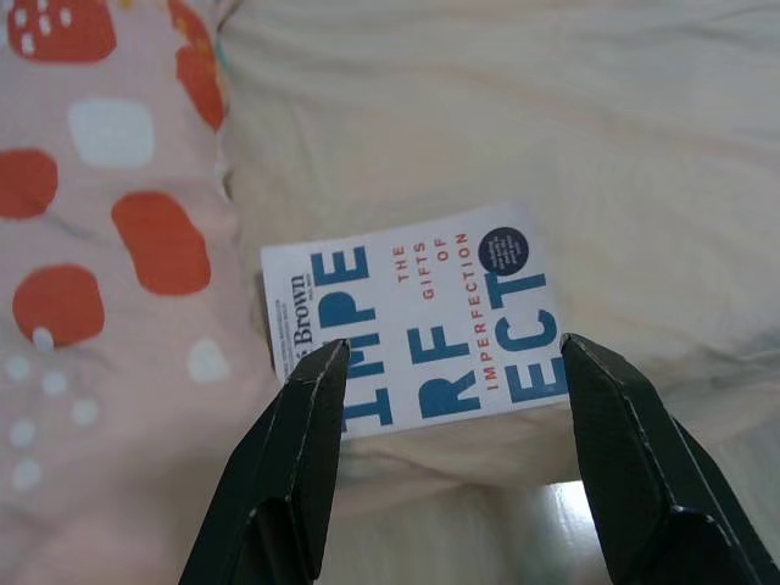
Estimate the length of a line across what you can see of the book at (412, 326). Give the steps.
Actual span ≈ 13.8 cm
Edges: (395, 229), (431, 425)
Span in the image = √((431 - 395)² + (425 - 229)²) = 199 px
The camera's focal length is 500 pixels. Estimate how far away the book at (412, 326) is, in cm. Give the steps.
Depth = focal length × actual span / span in the image = 500 × 13.8 / 199 = 34.7 cm
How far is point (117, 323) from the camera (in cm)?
26.0
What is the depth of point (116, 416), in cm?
24.7
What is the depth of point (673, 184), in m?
0.38
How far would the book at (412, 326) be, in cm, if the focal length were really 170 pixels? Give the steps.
Depth = focal length × actual span / span in the image = 170 × 13.8 / 199 = 11.8 cm
